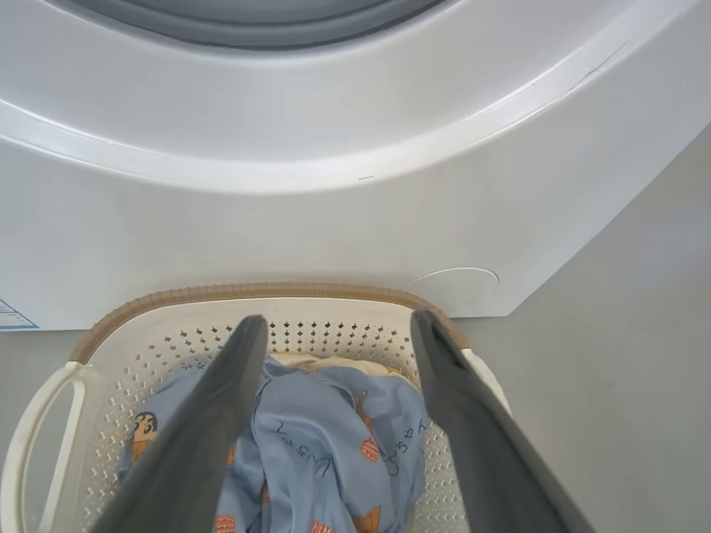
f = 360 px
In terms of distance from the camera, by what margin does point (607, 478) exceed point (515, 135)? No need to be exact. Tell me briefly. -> Measured from the camera, point (607, 478) sits behind point (515, 135) by 160 mm.
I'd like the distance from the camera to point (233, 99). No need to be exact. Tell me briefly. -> The camera is separated from point (233, 99) by 191 mm.
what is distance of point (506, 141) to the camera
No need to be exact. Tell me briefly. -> Point (506, 141) is at a depth of 218 mm.
